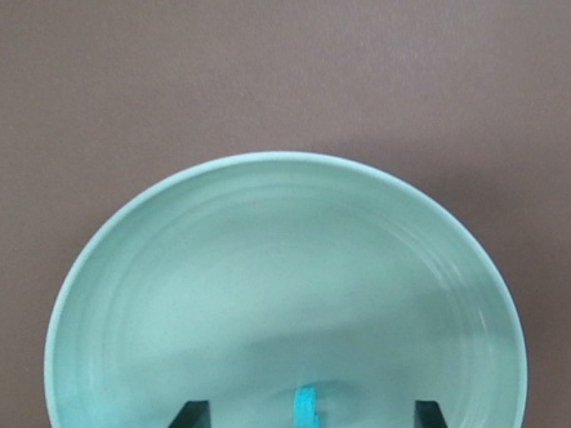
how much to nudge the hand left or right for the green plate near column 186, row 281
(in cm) 5.7 cm to the left
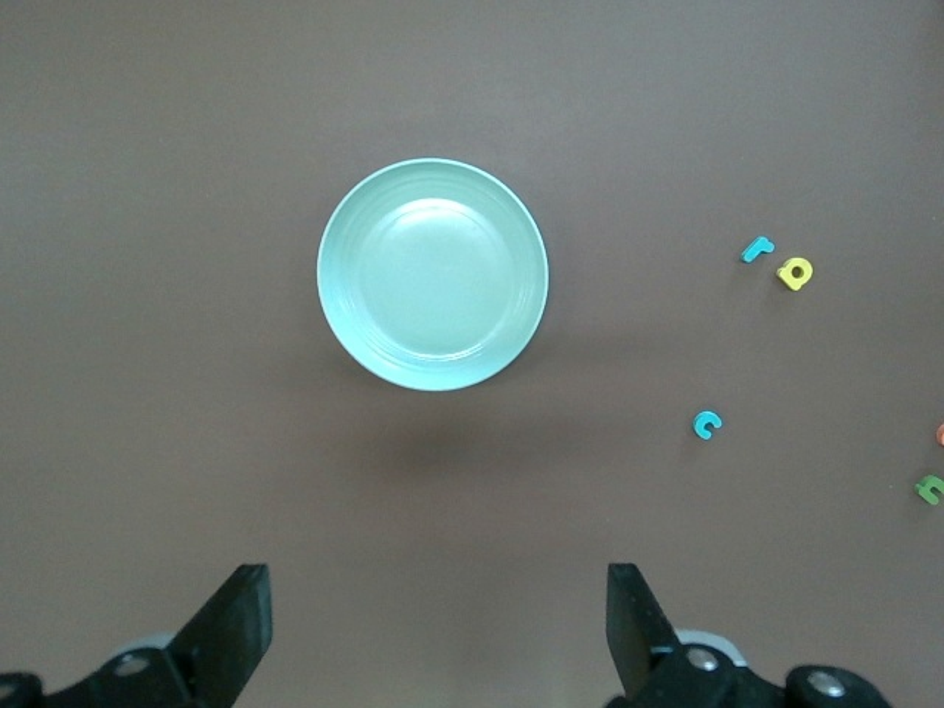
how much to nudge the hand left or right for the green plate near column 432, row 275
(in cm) 2.9 cm to the left
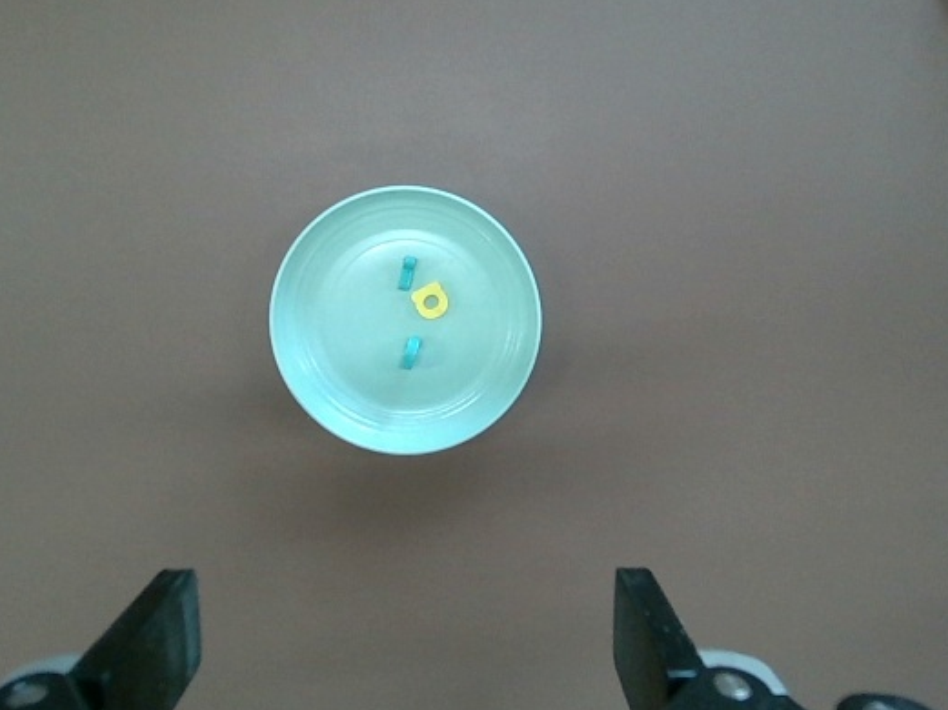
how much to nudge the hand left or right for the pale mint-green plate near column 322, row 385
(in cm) 8.8 cm to the left
